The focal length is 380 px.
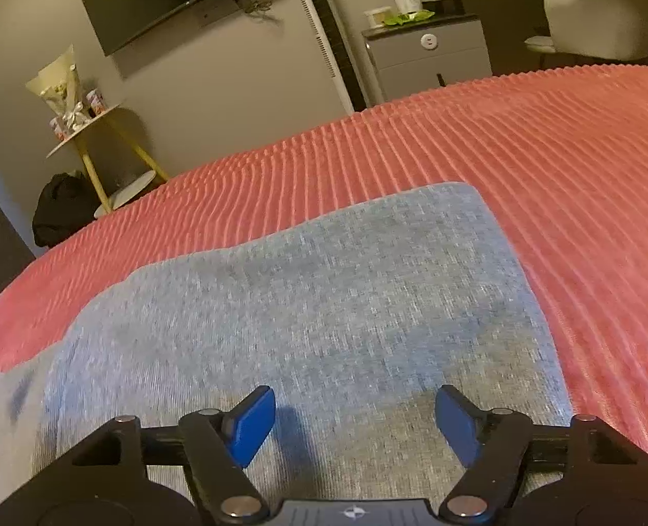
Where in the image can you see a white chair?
(601, 12)

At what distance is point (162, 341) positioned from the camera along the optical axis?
0.611 ft

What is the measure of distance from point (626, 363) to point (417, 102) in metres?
0.420

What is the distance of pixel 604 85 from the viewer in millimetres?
340

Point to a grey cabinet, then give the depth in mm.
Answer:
(427, 59), 1209 mm

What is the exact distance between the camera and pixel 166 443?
0.081 meters

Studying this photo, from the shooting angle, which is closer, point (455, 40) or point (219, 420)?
point (219, 420)

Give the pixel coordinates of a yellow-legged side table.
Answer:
[92,126]

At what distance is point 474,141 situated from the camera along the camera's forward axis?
324 millimetres

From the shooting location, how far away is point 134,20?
4.759 ft

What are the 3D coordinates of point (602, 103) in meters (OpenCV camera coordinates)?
(0.287, -0.182, 0.309)

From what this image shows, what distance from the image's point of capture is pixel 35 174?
1.894 m

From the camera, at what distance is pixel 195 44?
1.609 meters

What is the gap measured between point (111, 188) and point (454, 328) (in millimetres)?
2195

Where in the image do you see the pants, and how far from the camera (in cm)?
[309,305], 18.3 cm

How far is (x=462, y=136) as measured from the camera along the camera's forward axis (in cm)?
34.0

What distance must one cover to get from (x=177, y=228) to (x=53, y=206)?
1.781m

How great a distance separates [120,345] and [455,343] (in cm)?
16.9

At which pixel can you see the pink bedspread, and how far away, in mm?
(631,202), 193 mm

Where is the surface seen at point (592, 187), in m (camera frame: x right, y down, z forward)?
(0.182, -0.058, 0.217)

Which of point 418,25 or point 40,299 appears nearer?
point 40,299

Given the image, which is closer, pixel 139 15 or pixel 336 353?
pixel 336 353
